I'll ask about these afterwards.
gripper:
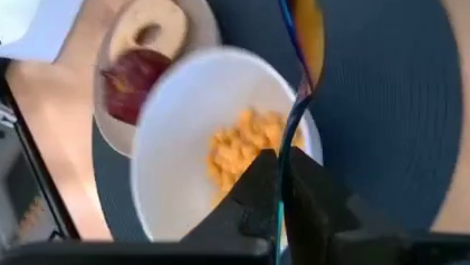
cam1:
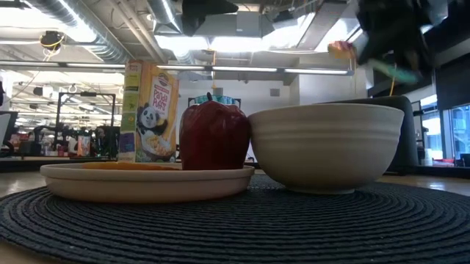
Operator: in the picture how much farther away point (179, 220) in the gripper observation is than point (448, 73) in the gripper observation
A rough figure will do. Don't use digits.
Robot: Two inches
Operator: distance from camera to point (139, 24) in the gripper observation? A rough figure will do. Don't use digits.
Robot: Fifteen inches
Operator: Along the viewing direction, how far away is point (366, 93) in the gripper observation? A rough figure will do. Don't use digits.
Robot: Ten inches
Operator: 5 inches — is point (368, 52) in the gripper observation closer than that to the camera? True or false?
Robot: False
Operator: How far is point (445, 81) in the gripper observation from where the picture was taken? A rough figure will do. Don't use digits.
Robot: Nine inches
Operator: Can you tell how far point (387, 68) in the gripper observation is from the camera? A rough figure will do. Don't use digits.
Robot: Ten inches
